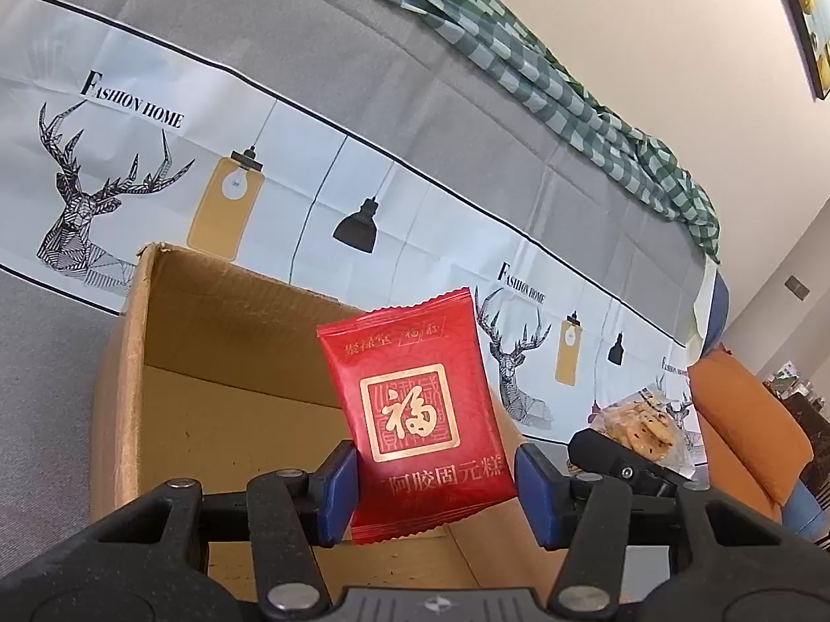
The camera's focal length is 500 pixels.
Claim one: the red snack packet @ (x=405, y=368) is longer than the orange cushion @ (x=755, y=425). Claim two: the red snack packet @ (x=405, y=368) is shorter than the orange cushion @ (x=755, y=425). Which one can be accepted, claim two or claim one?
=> claim two
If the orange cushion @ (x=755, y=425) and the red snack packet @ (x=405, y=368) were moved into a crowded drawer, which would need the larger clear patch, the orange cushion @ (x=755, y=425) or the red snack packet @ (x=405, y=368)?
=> the orange cushion
